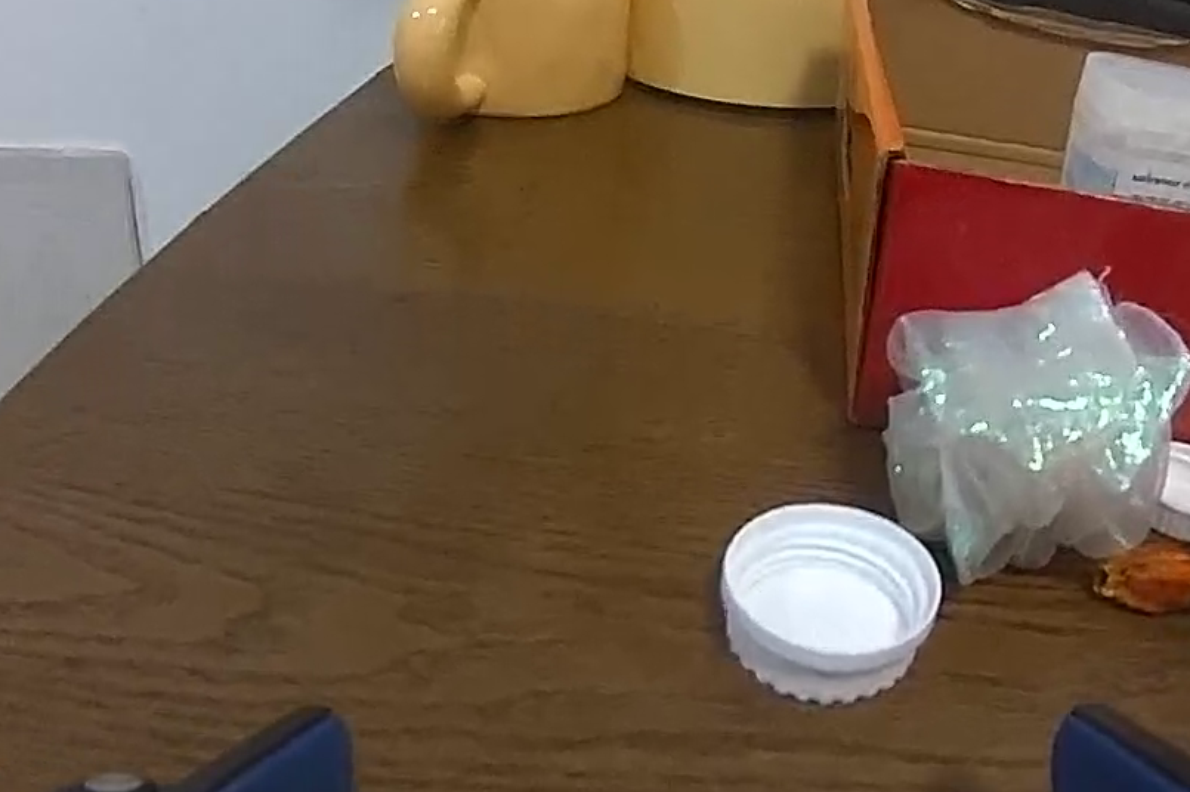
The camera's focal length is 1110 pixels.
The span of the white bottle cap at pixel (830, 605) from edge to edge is 1.7 inches.
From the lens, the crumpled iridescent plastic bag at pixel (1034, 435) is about 7.8 inches away.
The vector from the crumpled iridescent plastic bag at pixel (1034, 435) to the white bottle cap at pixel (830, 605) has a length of 1.9 inches.
